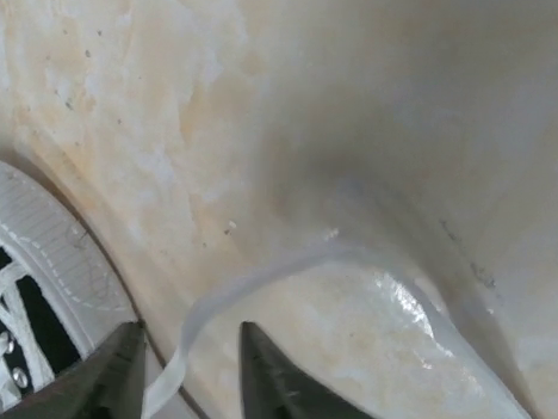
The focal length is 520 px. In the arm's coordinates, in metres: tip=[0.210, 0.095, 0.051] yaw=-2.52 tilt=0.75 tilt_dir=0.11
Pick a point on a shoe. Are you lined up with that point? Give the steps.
Shoe: at (29, 277)
Where the gripper would land if lowered vertically: (267, 272)
Error right in the picture ≈ -0.086 m
Error up in the picture ≈ -0.017 m
Picture right, in the arm's axes = (cos(yaw), sin(yaw)) = (cos(-2.52), sin(-2.52)) = (-0.813, -0.582)
Picture up, in the arm's axes = (-sin(yaw), cos(yaw)) = (0.582, -0.813)
Move = error right * picture right + error up * picture up = -0.086 * (-0.813, -0.582) + (-0.017) * (0.582, -0.813) = (0.060, 0.064) m
Goal = tip + move = (0.210, 0.095) + (0.060, 0.064) = (0.270, 0.159) m
Distance to move = sqrt(0.060^2 + 0.064^2) = 0.088 m
Lined up (within 0.02 m)? 0.088 >= 0.02, so no
